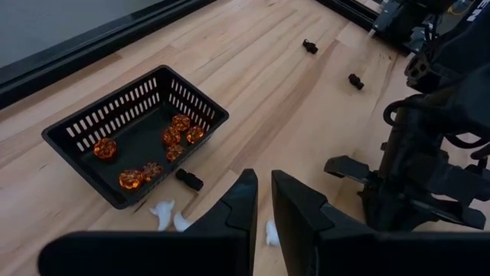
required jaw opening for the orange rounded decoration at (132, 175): 25 mm
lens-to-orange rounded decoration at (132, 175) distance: 272 mm
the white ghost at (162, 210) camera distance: 264 mm
